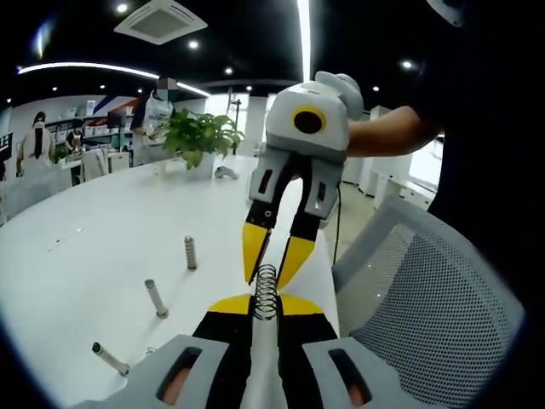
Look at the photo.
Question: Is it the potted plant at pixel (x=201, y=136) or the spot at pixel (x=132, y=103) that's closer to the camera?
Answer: the potted plant at pixel (x=201, y=136)

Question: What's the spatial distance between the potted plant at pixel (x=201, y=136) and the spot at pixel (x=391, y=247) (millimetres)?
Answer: 739 mm

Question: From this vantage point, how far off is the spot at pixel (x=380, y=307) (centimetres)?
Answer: 18 cm

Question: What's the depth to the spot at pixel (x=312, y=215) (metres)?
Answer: 0.15 m

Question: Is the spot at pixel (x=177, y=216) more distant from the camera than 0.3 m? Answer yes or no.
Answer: yes

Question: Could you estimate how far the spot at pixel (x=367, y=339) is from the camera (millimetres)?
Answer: 162 mm

